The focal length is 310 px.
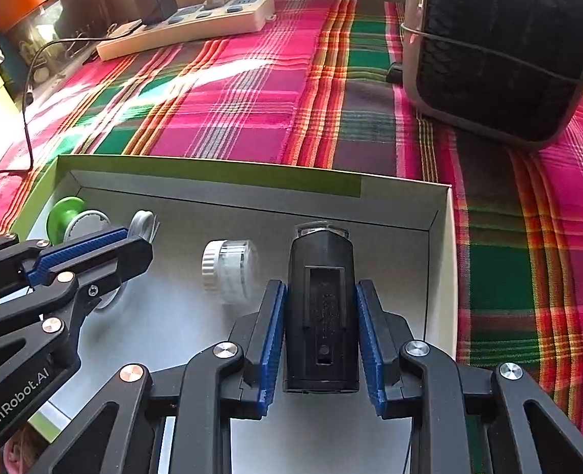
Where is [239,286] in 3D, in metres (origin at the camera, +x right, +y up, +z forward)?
(-0.020, -0.019, 0.120)

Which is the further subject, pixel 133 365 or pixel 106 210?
pixel 106 210

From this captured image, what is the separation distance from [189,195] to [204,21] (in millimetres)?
249

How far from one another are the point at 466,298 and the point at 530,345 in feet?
0.14

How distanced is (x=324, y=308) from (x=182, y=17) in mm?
374

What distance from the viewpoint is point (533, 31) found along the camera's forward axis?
94 millimetres

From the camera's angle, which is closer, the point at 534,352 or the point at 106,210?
the point at 534,352

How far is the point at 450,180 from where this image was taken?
157 mm

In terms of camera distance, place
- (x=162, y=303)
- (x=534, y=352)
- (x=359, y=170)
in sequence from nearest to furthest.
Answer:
(x=534, y=352) → (x=162, y=303) → (x=359, y=170)

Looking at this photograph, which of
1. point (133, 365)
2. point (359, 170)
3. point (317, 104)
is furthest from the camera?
point (317, 104)

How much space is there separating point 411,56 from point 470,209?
0.310 ft

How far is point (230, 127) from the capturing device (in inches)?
7.99

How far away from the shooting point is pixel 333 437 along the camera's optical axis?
105mm

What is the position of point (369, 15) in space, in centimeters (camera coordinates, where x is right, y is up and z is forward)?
(8.6, 25.3, 28.6)

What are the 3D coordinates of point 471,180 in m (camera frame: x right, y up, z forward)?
(0.102, 0.031, 0.155)

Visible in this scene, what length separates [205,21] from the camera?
282mm

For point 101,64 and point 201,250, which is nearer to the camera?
point 201,250

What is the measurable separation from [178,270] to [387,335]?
0.352 feet

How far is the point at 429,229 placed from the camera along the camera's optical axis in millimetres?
137

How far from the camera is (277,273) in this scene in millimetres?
143

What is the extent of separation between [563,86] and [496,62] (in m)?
0.04

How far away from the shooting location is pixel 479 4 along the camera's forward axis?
0.331ft

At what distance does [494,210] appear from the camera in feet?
0.47
